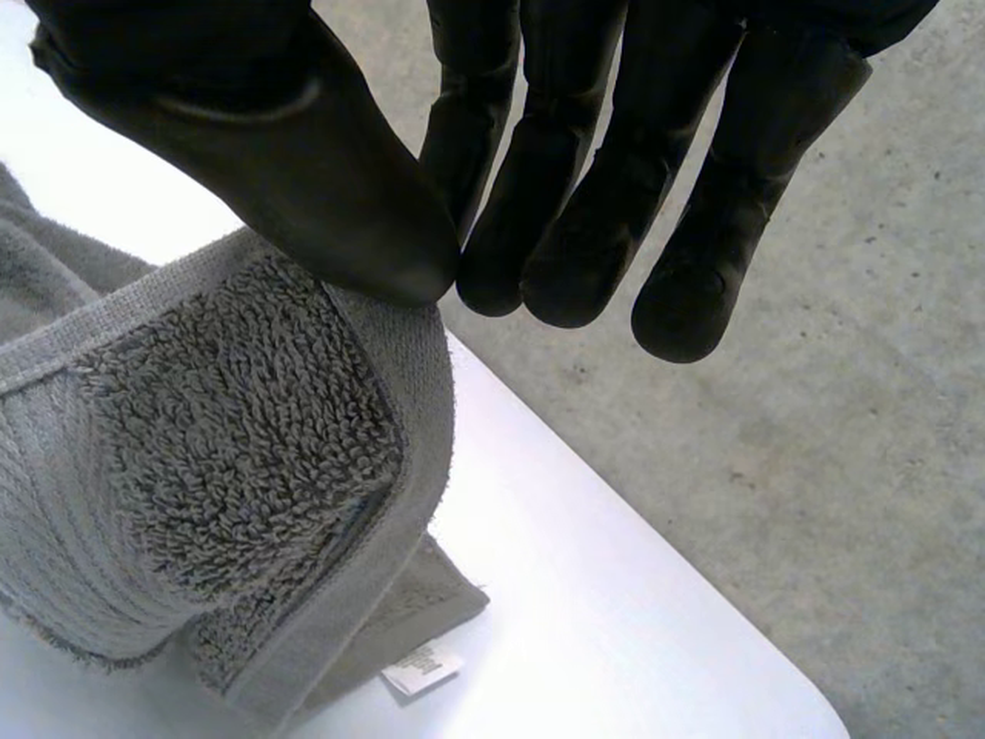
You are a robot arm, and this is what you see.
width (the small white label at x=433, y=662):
1.8 cm
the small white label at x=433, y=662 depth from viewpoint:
31.7 cm
